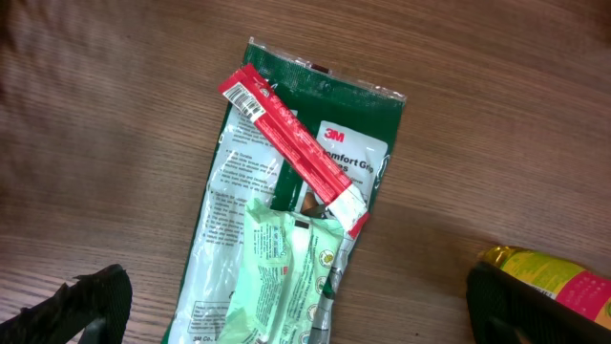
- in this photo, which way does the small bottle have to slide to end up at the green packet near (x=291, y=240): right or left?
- left
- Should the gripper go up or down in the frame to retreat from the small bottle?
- up
